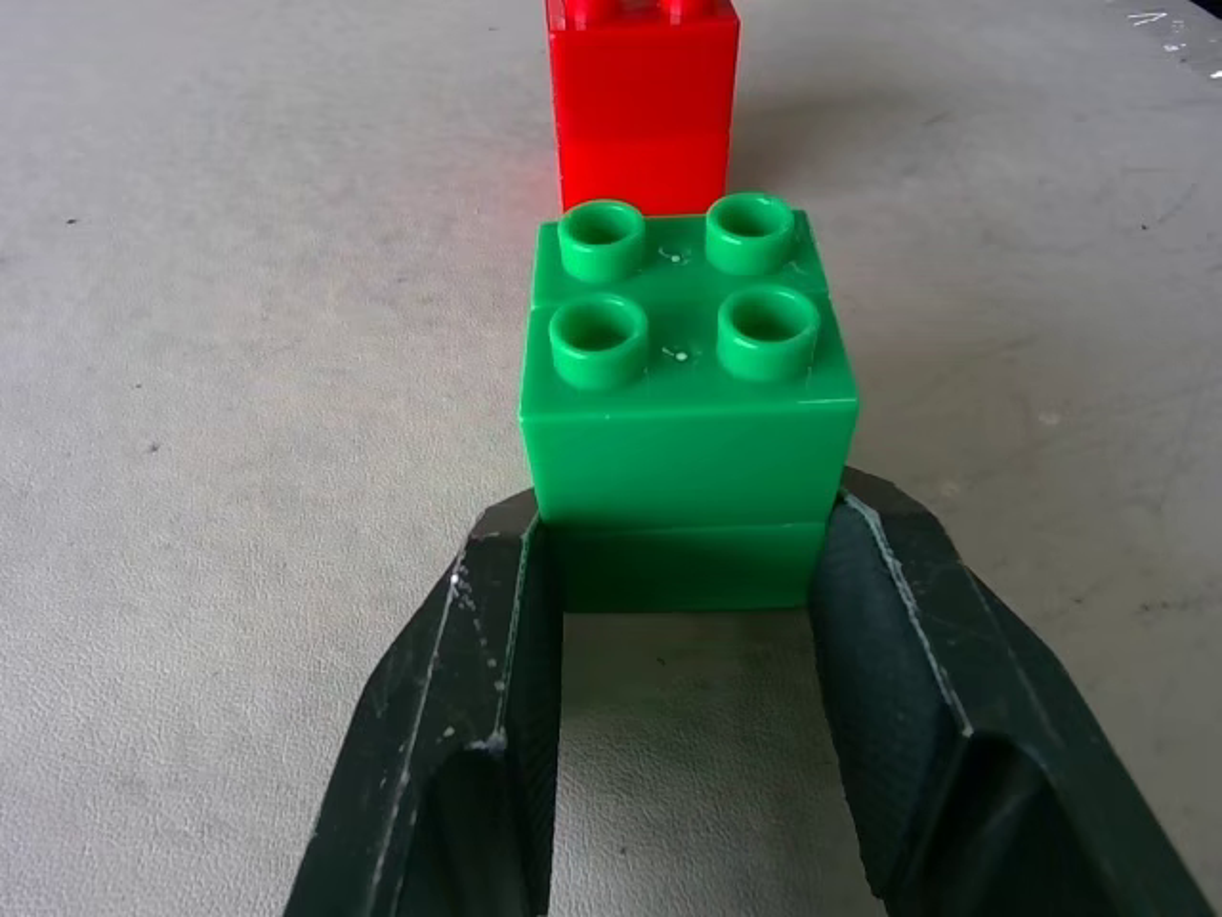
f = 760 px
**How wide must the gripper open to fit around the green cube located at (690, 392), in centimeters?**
3.3

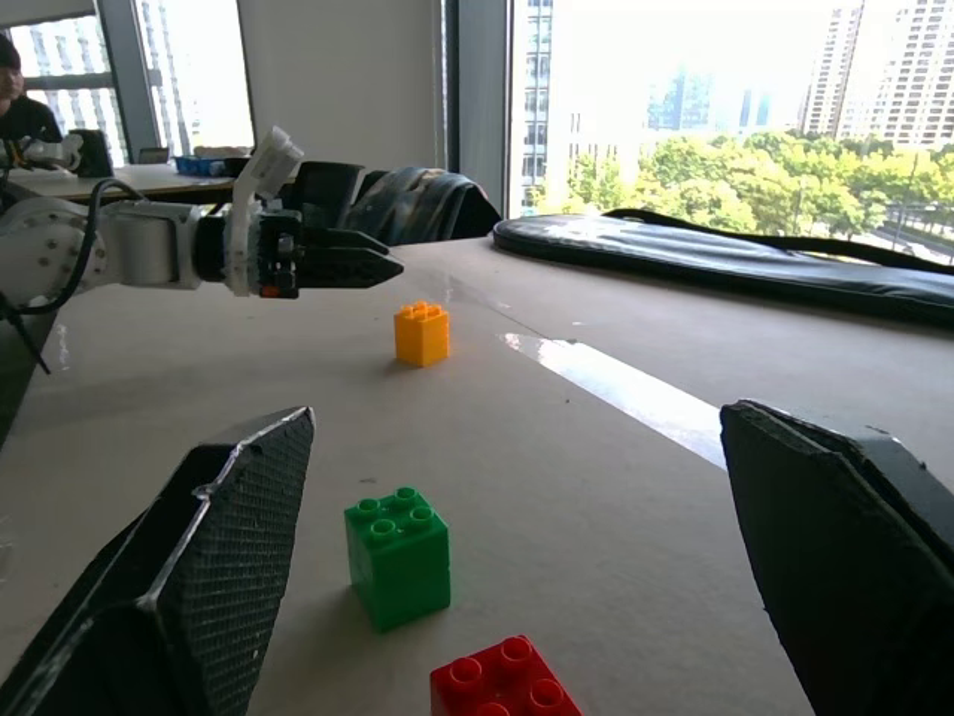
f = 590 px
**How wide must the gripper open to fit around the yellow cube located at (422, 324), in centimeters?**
3.9

